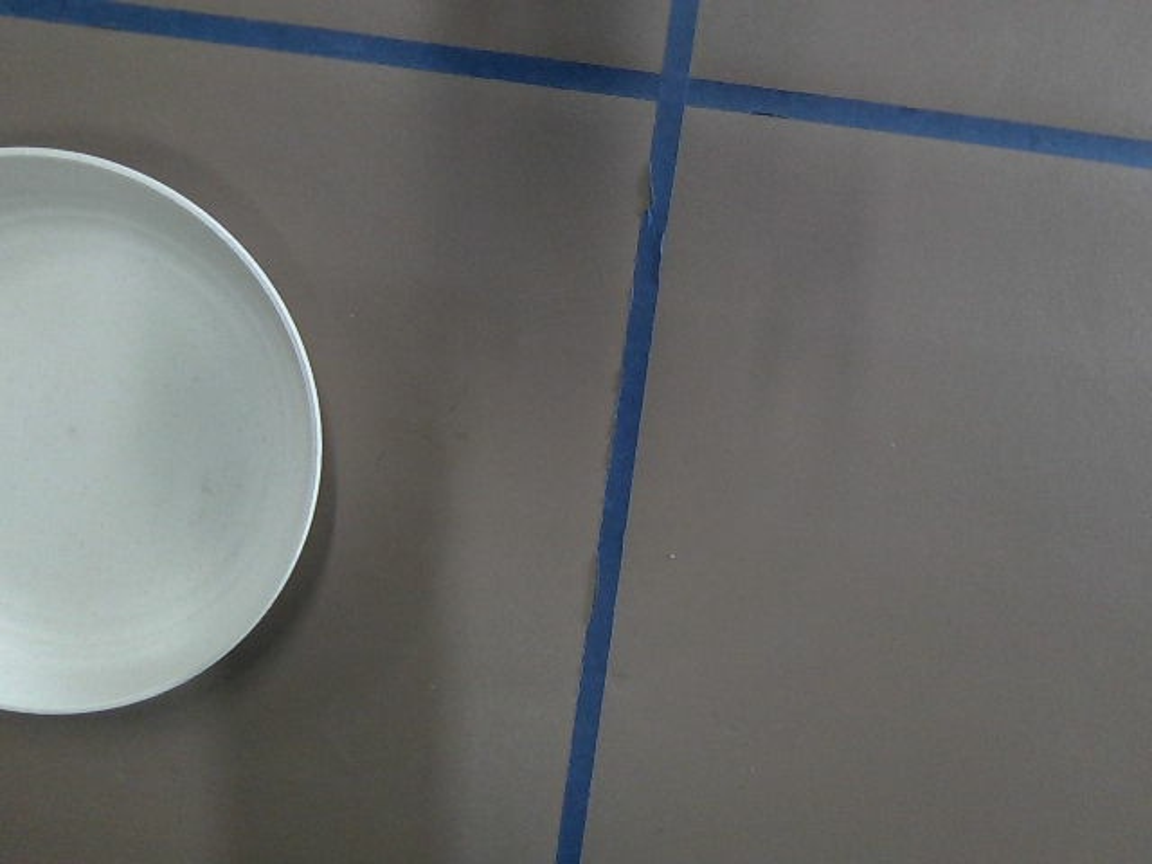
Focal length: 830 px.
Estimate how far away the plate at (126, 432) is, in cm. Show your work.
Physical size ≈ 18.8 cm
Edge pixels: (161, 693), (162, 184)
Size in pixels = √((162 − 161)² + (693 − 184)²) = 509 px
Distance = focal length × physical size ÷ size in pixels = 830 × 18.8 ÷ 509 = 30.7 cm
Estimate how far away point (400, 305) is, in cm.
31.9
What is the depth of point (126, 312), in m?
0.315
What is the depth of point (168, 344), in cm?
31.7
